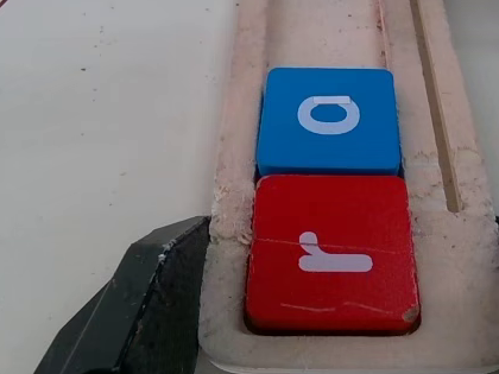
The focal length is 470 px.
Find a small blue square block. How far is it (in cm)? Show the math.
Pixel: (328, 119)
Opposite edges: (261, 121), (395, 120)
Size in pixels = √((395 − 261)² + (121 − 120)²) = 134 px
Physical size ≈ 3.1 cm
Distance from the camera = focal length × physical size ÷ size in pixels = 470 × 3.1 ÷ 134 = 10.9 cm
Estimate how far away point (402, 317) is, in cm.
8.3
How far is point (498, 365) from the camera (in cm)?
8.4
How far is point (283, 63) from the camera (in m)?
0.125
